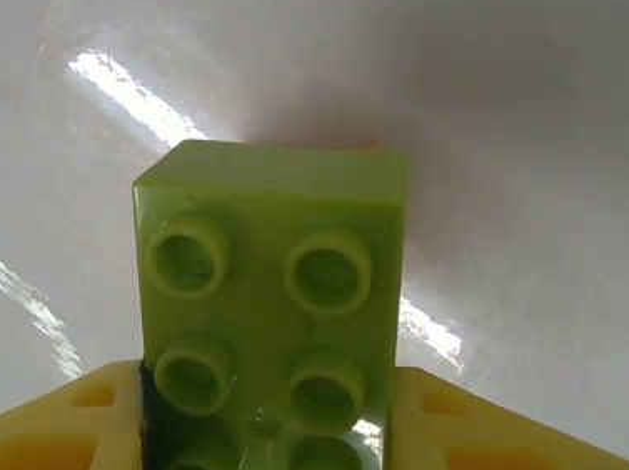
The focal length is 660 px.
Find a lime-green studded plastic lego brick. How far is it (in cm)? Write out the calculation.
Position in the image: (269, 245)
Opposite edges: (145, 354), (394, 354)
Apparent span = 394 - 145 = 249 px
Actual span: about 3.0 cm
Depth = focal length * actual span / apparent span = 660 * 3.0 / 249 = 8.0 cm
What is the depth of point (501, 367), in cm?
14.4
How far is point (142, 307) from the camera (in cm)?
8.0
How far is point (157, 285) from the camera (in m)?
0.076
